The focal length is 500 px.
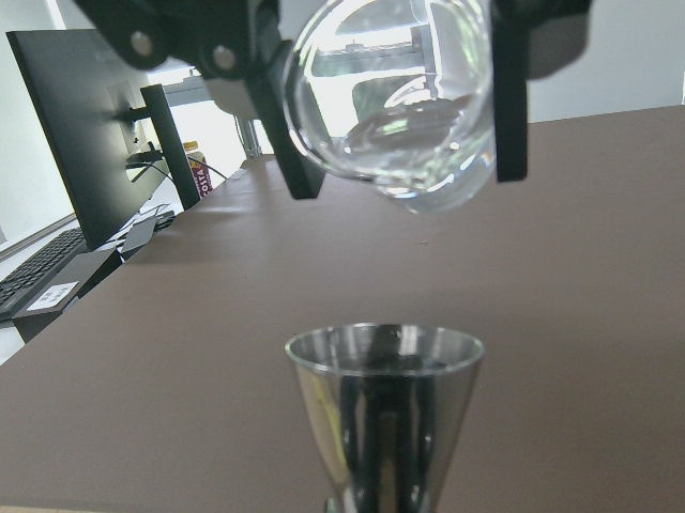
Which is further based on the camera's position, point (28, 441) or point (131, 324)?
point (131, 324)

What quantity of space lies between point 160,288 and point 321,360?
0.596m

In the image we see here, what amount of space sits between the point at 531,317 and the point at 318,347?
38.9 cm

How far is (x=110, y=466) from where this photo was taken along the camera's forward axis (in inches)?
15.58

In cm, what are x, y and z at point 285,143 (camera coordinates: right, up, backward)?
(-1.5, 3.1, -13.3)

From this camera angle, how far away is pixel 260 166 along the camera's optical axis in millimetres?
1195

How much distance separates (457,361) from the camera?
12.5cm

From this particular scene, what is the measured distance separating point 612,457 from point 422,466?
11.01 inches

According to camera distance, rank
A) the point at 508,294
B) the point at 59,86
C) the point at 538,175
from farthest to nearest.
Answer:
the point at 538,175 → the point at 59,86 → the point at 508,294

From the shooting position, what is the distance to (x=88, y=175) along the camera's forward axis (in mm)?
773

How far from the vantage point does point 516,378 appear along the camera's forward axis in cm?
40.5

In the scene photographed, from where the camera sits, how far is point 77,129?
2.490 ft

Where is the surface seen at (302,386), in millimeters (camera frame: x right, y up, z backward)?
(-9, -29, -112)

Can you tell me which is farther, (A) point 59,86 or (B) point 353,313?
(A) point 59,86

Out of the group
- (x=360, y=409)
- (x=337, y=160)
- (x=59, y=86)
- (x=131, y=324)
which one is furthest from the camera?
(x=59, y=86)

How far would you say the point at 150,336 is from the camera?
0.569m

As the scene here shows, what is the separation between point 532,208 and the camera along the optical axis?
0.698 m

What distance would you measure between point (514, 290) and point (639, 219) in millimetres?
224

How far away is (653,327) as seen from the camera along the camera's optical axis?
1.418 ft

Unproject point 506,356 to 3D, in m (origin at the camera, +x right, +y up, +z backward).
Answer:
(0.142, -0.084, -0.431)

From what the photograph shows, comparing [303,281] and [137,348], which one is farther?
[303,281]

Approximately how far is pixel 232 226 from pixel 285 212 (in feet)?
0.304

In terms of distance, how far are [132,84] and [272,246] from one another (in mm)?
532
